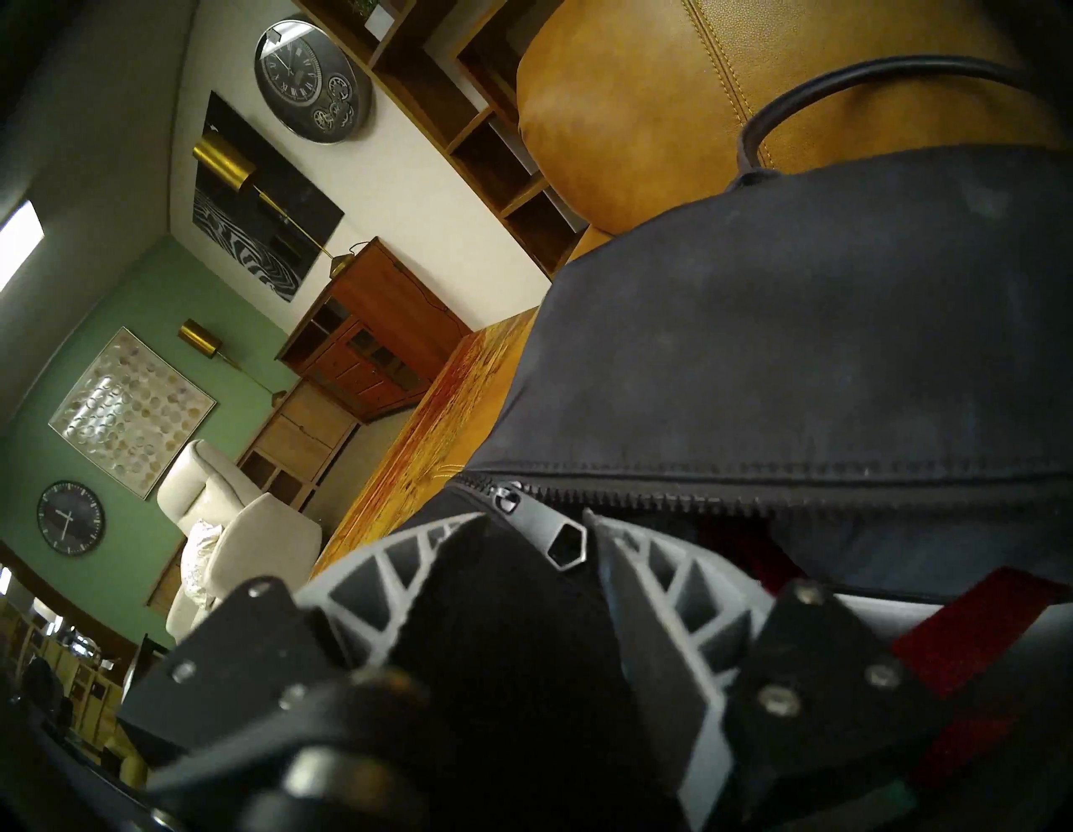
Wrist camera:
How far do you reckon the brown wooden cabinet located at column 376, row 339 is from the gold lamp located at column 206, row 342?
Close to 197.7 centimetres.
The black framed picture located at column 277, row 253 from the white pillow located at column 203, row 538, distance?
My estimate is 207.0 centimetres.
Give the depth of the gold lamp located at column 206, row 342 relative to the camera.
Its depth is about 314.8 centimetres.
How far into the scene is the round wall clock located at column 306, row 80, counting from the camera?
I'd estimate 148.1 centimetres.
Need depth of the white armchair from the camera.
191.7 centimetres, roughly.
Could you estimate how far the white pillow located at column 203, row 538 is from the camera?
That's 183.1 centimetres.
